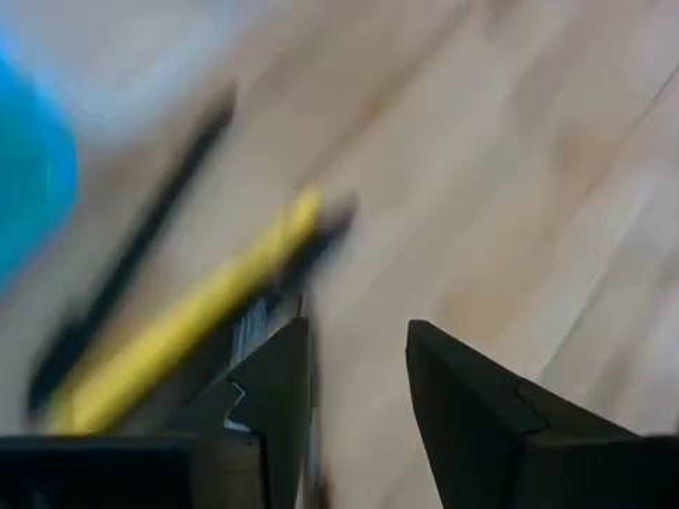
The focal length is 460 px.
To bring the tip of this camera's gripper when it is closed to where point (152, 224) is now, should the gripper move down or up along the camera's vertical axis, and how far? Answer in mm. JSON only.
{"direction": "up", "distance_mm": 33}

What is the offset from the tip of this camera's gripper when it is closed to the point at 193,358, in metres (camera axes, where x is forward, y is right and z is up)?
(0.087, -0.069, -0.025)

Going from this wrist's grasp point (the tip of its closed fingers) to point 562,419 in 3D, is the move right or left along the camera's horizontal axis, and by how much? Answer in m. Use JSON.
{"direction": "right", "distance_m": 0.025}

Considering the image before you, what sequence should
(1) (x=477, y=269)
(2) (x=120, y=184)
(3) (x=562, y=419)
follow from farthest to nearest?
1. (1) (x=477, y=269)
2. (2) (x=120, y=184)
3. (3) (x=562, y=419)

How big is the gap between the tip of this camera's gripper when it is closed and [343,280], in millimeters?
134

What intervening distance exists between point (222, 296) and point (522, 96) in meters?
0.219

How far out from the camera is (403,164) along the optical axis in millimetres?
267

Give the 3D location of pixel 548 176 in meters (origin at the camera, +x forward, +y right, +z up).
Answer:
(0.295, 0.131, 0.050)

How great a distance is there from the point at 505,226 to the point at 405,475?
0.159 metres

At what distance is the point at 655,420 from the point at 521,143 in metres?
0.223

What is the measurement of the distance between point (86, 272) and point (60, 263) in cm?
1.0

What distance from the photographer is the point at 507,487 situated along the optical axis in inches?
2.42

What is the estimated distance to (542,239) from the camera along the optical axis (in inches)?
11.56

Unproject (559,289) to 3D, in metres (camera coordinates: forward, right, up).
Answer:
(0.297, 0.140, -0.022)

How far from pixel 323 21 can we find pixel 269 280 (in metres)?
0.142

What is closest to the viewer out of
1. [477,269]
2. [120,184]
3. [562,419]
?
[562,419]

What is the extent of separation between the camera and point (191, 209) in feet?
0.673

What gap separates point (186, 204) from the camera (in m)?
0.204

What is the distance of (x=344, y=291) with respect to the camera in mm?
244

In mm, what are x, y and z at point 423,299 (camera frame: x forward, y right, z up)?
(270, 49, -26)

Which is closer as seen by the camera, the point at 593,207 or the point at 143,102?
the point at 143,102

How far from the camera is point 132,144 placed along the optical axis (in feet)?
0.634

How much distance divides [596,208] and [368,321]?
180mm

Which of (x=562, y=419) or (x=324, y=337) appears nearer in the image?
(x=562, y=419)

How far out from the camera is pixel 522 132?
28.9 cm

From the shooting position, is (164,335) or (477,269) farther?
(477,269)

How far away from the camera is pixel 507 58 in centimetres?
28.6
